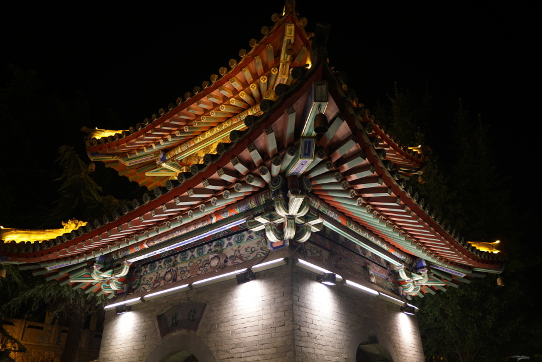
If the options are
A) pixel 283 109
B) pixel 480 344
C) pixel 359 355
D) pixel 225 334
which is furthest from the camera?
pixel 480 344

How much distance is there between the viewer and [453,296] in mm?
11972

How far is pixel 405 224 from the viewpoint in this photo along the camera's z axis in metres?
5.71

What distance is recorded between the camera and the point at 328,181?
4.81 m

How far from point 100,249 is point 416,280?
601 cm

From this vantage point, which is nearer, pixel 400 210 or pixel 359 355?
pixel 400 210

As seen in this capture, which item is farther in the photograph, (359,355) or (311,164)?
(359,355)

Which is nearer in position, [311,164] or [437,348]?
[311,164]

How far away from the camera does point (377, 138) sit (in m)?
4.34

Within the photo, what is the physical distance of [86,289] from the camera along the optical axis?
309 inches

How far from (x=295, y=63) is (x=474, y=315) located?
33.0ft

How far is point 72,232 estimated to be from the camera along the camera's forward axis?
244 inches

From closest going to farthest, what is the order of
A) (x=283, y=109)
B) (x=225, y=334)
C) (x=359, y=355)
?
(x=283, y=109), (x=225, y=334), (x=359, y=355)

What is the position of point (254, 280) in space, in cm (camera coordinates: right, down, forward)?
(-25, 148, 557)

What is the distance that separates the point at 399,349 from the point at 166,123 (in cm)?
626

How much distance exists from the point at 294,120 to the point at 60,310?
1312 cm

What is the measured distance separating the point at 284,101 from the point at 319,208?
2.01 metres

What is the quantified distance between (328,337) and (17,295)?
1134 centimetres

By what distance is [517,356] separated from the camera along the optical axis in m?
11.1

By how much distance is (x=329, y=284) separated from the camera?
5.69 metres

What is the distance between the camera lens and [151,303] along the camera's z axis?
6.90 m

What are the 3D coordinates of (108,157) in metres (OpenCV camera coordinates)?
(-3.60, -0.51, 8.34)

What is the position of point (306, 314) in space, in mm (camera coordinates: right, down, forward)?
(498, 1860, 5193)
